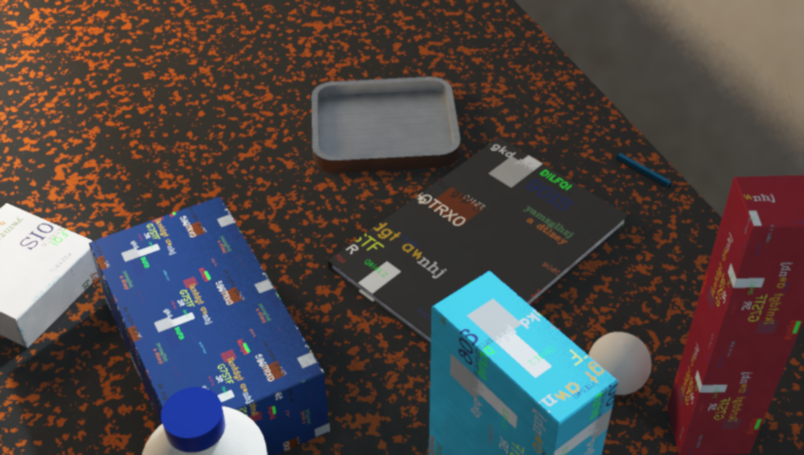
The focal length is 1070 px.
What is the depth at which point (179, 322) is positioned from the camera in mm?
657

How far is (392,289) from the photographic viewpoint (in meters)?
0.74

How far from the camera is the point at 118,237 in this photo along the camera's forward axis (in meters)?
0.71

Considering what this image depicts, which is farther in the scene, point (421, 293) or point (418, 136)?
point (418, 136)

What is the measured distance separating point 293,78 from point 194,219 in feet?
0.81

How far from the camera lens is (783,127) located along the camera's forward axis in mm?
1076

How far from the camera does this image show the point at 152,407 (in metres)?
0.69

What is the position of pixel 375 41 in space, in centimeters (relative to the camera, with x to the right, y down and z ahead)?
(-2.3, -16.7, 96.4)

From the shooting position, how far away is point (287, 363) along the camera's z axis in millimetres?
634

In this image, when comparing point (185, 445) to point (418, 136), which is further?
point (418, 136)

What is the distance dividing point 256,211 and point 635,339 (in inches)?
11.92

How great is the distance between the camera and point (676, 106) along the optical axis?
4.069 feet

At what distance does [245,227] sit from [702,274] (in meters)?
0.33

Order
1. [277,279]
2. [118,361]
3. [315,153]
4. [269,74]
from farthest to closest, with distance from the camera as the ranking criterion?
[269,74] → [315,153] → [277,279] → [118,361]

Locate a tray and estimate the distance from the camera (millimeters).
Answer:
(384, 125), 877 millimeters

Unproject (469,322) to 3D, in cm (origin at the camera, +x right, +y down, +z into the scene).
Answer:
(3.3, 4.6, 51.7)

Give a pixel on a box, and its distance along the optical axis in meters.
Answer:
(38, 273), 0.729 meters

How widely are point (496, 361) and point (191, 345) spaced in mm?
223

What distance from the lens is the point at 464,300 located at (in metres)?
0.53
